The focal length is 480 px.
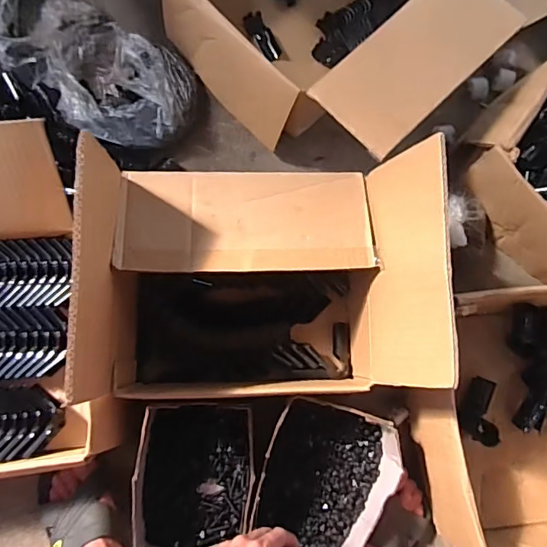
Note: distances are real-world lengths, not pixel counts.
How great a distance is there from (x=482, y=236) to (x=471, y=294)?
156 millimetres

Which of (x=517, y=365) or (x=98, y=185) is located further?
(x=517, y=365)

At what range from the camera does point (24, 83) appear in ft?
2.45

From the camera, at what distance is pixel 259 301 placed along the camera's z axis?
69.4 cm

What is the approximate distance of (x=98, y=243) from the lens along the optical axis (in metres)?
0.50

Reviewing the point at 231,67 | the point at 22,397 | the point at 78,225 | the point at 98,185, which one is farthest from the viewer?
the point at 231,67

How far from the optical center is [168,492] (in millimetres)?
662

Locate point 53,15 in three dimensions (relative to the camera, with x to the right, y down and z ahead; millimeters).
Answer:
(-342, -402, 765)

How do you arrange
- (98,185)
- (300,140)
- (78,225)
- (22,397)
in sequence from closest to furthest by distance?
1. (78,225)
2. (98,185)
3. (22,397)
4. (300,140)

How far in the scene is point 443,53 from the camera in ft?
2.08

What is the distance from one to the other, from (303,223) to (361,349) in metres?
0.19

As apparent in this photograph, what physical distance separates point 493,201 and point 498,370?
0.815 feet

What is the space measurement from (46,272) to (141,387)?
19.3cm

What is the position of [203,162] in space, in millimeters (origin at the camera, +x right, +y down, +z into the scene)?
(-109, -174, 758)

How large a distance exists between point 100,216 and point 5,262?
0.624ft

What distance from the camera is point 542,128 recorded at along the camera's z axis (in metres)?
0.67

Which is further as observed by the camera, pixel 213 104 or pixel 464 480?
pixel 213 104

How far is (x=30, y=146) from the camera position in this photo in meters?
0.54

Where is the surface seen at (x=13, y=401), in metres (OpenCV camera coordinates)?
(-0.314, 0.155, 0.587)

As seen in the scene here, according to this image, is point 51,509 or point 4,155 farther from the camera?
point 51,509

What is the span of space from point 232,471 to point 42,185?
451mm

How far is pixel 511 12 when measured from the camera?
659 mm

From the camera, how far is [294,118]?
2.448 ft
